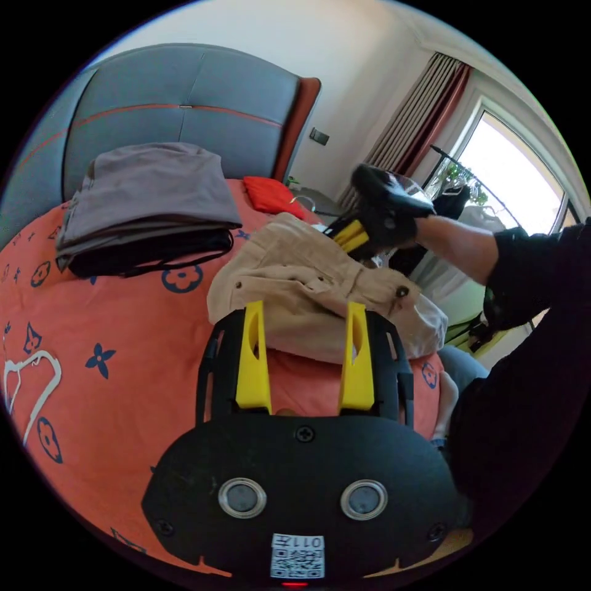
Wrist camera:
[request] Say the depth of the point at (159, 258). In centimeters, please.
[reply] The point at (159, 258) sits about 28.6 centimeters away.
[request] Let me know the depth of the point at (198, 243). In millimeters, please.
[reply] Depth: 338 millimeters.
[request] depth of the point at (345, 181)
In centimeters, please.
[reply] About 153.5 centimeters.
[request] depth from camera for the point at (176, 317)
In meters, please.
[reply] Close to 0.248 meters.
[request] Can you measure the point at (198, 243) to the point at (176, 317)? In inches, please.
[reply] Around 7.2 inches.
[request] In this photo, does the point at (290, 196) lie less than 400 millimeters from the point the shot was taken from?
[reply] no
